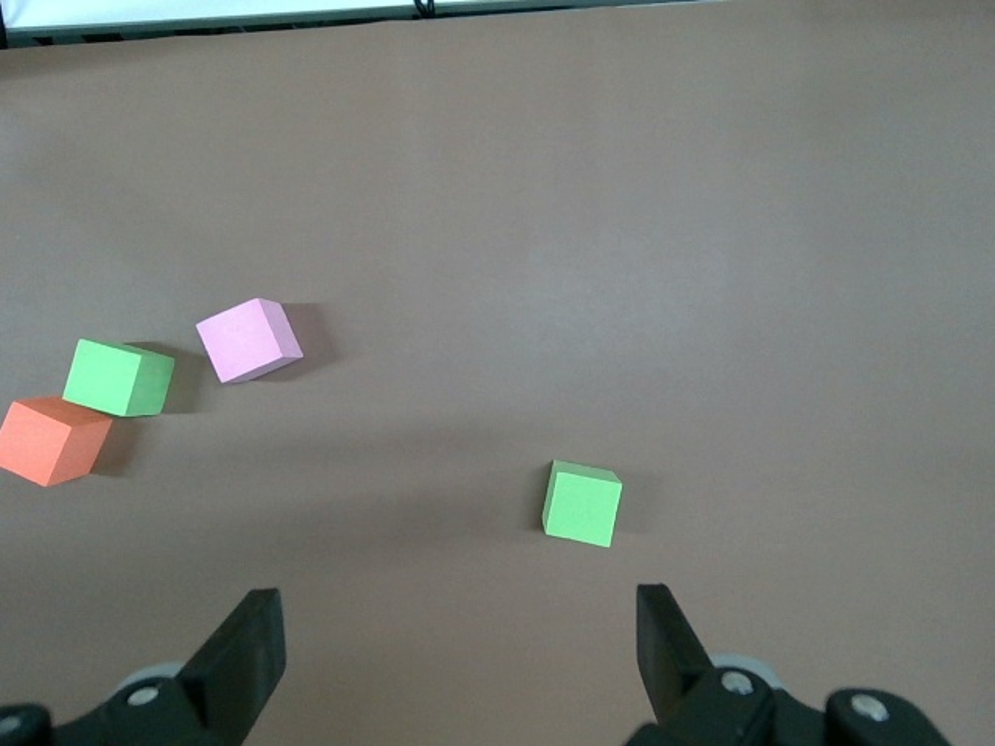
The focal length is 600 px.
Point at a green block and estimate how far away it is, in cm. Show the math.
Location: (115, 379)
Edges: (110, 412), (127, 345)
Size in the image = √((127 − 110)² + (412 − 345)²) = 69 px
Actual size ≈ 6.3 cm
Distance = focal length × actual size / size in the image = 600 × 6.3 / 69 = 54.8 cm
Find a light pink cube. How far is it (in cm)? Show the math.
Location: (251, 341)
Edges: (210, 357), (287, 324)
Size in the image = √((287 − 210)² + (357 − 324)²) = 84 px
Actual size ≈ 7.5 cm
Distance = focal length × actual size / size in the image = 600 × 7.5 / 84 = 53.6 cm
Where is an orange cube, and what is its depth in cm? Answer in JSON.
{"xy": [53, 439], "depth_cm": 54.6}
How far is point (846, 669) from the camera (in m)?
0.608
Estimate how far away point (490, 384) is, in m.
0.603
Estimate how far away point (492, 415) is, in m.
0.604
